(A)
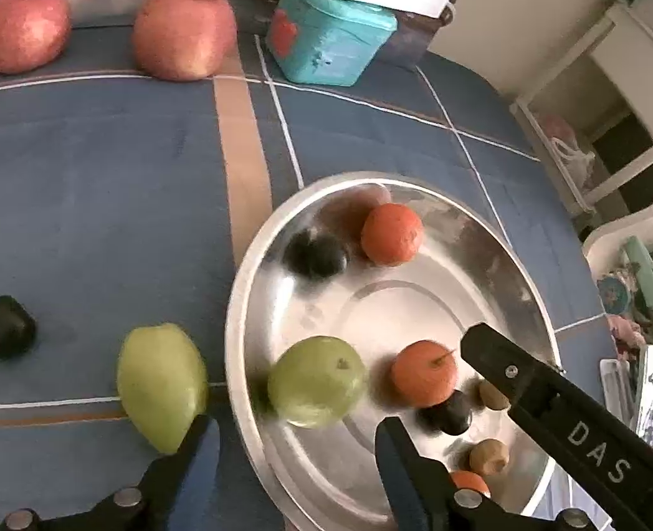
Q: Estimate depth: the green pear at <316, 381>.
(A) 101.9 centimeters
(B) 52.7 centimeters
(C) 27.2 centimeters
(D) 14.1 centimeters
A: D
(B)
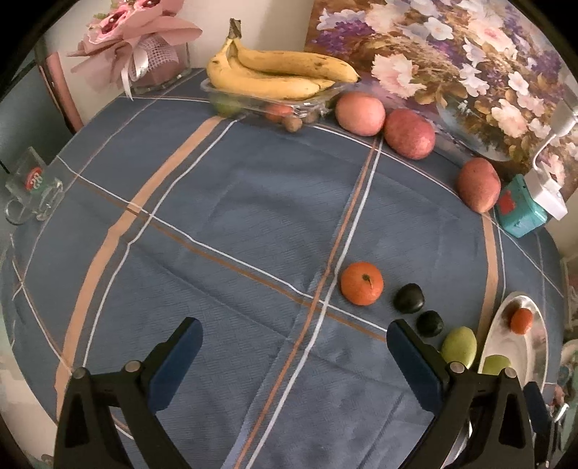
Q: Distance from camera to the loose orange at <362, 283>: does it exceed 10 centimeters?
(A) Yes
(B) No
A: A
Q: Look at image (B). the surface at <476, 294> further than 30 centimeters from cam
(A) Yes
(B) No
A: B
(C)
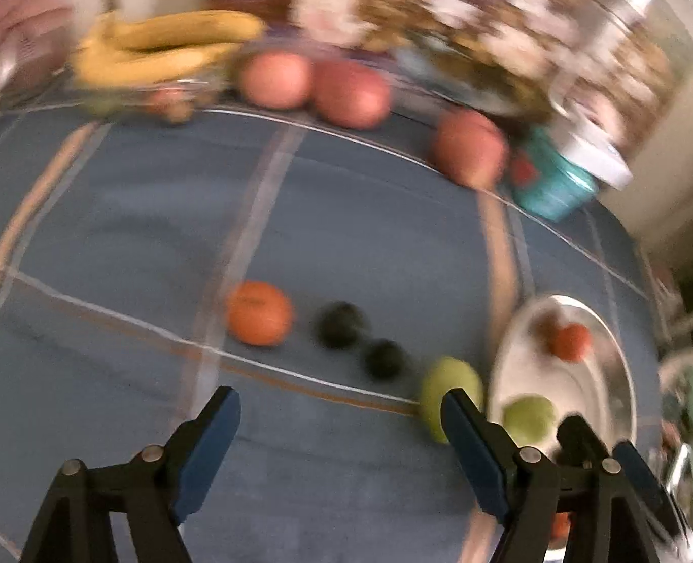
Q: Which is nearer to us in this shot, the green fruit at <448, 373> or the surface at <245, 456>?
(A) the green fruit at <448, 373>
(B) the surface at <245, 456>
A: B
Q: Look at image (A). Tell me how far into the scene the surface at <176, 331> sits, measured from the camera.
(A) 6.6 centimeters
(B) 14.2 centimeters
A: B
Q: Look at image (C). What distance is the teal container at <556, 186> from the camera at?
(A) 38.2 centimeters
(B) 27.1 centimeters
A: B
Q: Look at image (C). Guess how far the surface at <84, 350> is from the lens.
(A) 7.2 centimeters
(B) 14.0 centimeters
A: B
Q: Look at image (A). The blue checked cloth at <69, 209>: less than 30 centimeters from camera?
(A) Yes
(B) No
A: A
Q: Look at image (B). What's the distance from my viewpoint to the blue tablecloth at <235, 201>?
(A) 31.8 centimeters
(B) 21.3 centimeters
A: B
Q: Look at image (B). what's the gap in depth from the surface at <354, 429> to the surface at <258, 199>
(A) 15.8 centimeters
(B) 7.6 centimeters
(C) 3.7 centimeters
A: B
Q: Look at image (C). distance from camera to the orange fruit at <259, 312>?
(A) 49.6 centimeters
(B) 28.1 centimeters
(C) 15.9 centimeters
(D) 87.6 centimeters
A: C
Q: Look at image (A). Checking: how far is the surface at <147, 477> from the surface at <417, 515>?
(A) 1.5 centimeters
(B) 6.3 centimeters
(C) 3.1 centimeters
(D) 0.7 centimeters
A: B
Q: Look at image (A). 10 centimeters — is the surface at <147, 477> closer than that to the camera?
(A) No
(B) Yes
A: B
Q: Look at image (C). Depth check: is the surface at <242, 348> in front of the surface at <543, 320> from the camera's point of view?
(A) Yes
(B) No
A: A
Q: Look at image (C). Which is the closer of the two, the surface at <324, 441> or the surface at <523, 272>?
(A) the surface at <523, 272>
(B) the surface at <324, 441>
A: B
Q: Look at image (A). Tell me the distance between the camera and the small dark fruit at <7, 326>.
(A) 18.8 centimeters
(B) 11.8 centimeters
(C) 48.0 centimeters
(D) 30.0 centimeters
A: B
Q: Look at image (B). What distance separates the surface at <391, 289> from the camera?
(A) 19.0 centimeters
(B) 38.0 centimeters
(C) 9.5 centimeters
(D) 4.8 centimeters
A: A
